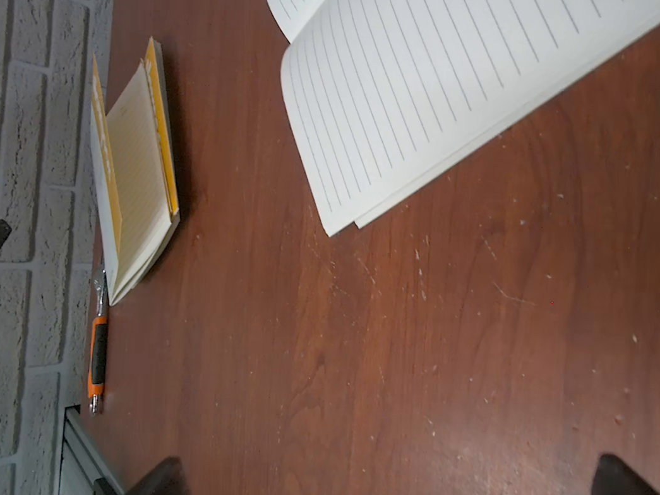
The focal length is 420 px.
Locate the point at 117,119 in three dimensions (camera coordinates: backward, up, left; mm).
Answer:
(-514, 133, 230)

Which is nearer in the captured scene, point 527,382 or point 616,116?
point 616,116

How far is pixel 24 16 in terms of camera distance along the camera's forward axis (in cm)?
67.6

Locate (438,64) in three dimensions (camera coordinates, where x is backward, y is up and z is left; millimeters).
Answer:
(-193, 80, -51)

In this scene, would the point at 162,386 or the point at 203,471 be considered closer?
the point at 203,471

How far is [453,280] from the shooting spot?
184mm

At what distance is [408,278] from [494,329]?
5.1 cm

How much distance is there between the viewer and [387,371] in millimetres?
214

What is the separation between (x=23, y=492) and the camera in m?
0.699

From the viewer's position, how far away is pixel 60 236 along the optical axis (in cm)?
71.3

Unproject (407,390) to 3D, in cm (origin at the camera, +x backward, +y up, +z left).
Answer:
(-20.3, -6.4, -3.9)

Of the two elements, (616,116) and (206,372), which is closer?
(616,116)

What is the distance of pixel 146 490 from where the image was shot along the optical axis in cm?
8.9

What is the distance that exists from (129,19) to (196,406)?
47.8 centimetres

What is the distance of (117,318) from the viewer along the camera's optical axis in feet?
1.854

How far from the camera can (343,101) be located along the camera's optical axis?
242 mm

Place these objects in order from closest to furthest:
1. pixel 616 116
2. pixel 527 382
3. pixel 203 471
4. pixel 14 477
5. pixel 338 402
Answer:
1. pixel 616 116
2. pixel 527 382
3. pixel 338 402
4. pixel 203 471
5. pixel 14 477

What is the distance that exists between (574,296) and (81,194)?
75.2 cm

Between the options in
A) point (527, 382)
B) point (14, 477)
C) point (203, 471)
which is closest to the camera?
point (527, 382)

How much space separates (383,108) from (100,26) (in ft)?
2.261

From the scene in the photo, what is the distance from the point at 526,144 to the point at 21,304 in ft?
2.447

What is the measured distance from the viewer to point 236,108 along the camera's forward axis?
353 mm

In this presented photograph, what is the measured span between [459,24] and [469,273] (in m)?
0.104
